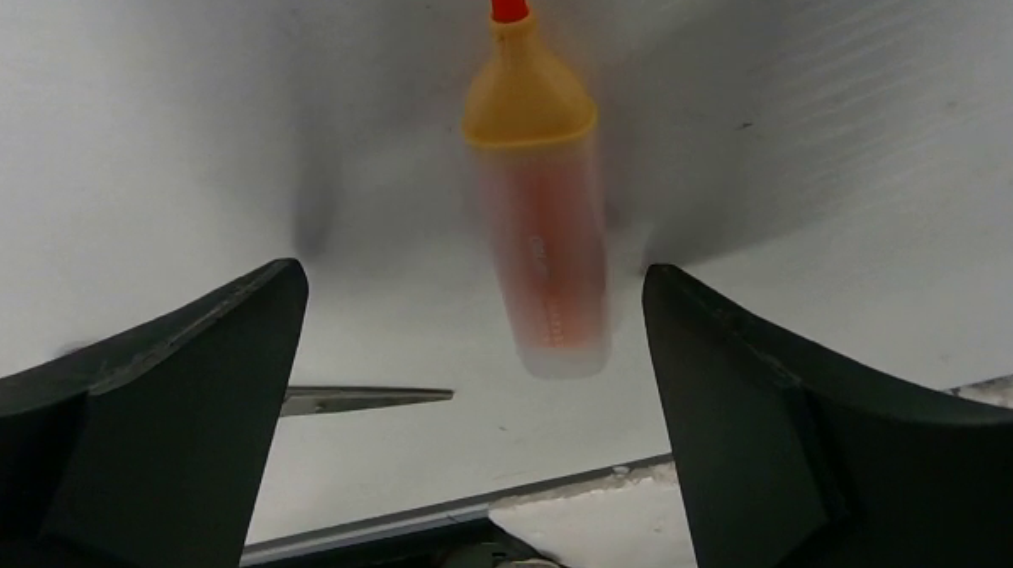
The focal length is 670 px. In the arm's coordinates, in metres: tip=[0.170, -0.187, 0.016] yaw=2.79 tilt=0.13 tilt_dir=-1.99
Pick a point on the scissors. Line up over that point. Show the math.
Scissors: pixel (304, 400)
Where the gripper would land: (474, 265)
Offset right in the image ~ -0.051 m
Offset up in the image ~ -0.062 m
Image right, in the arm's axes = (cos(yaw), sin(yaw)) = (cos(2.79), sin(2.79)) = (-0.939, 0.344)
Image up, in the arm's axes = (-sin(yaw), cos(yaw)) = (-0.344, -0.939)
Move = offset right * image right + offset up * image up = -0.051 * (-0.939, 0.344) + (-0.062) * (-0.344, -0.939) = (0.069, 0.041) m
Target = tip + move = (0.170, -0.187) + (0.069, 0.041) = (0.239, -0.146) m
Length of the move = sqrt(0.069**2 + 0.041**2) = 0.080 m
Lined up to begin with (within 0.02 m)? 0.080 >= 0.02, so no
